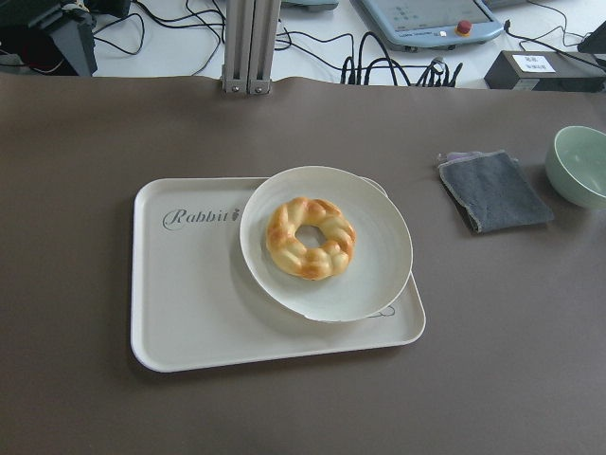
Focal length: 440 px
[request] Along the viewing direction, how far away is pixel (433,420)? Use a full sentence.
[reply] In this image, the depth of pixel (433,420) is roughly 44.3 centimetres.
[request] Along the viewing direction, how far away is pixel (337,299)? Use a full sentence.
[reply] In this image, the depth of pixel (337,299) is roughly 48.6 centimetres.
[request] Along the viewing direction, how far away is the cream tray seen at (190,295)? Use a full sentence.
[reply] In this image, the depth of the cream tray seen at (190,295) is roughly 46.0 centimetres.
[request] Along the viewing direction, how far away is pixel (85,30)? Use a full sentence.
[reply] In this image, the depth of pixel (85,30) is roughly 65.9 centimetres.
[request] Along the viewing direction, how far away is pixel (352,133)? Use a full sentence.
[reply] In this image, the depth of pixel (352,133) is roughly 62.7 centimetres.
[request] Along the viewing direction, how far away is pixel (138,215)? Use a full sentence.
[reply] In this image, the depth of pixel (138,215) is roughly 49.0 centimetres.
